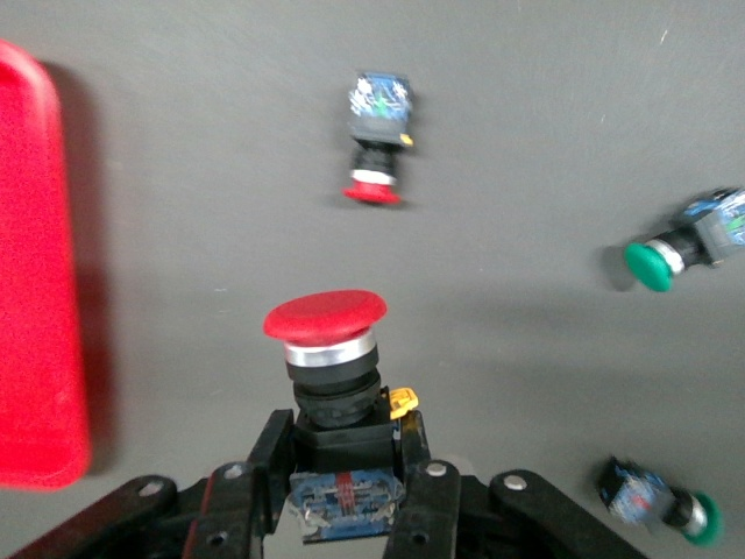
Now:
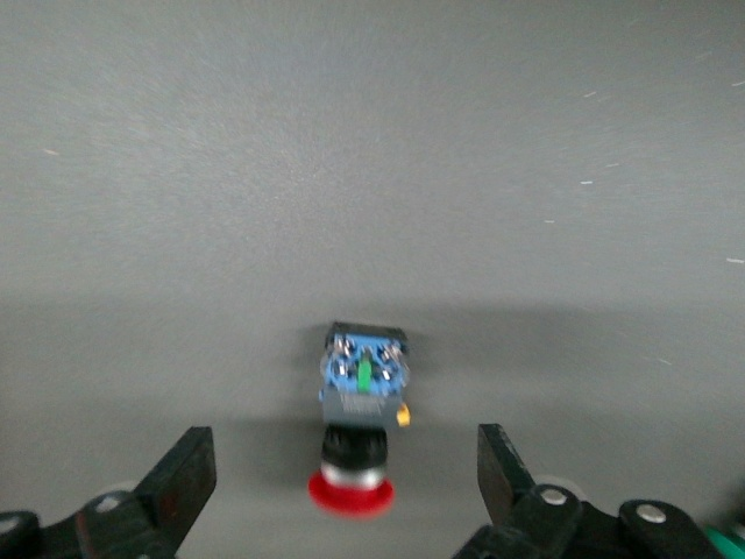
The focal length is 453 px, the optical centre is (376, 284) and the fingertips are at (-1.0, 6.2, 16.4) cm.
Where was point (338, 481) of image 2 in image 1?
[363, 180]
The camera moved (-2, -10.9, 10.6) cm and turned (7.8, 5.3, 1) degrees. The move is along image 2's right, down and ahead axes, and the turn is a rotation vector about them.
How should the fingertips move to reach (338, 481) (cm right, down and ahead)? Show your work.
Match in image 1: (363, 180)
Lens distortion: small
Corrected for the turn = (363, 180) rotated by (-7.8, -5.3, -1) degrees = (320, 243)
Parallax in y = 243 - 481 = -238 px
Pixels from centre = 243 - 284 = -41 px
Depth = (focal length * move down - pixels from centre * move ahead) / parallax = (453 * (-10.9) - (-41) * 10.6) / (-238) = (-4937.7 - (-434.6)) / (-238) = -4503.1 / (-238) = 18.9 cm
Right of the camera = (x - centre x) * depth / focal length = (338 - 376) * 18.9 / 453 = -1.6 cm
Down from the camera = (y - centre y) * depth / focal length = (481 - 284) * 18.9 / 453 = 8.2 cm
From the fingertips = (right, down, depth) - fingertips = (-1.6, 8.2, 18.9) - (-1.0, 6.2, 16.4) = (-0.6, 2.0, 2.5) cm
Would closing now pinch that exact spot? no
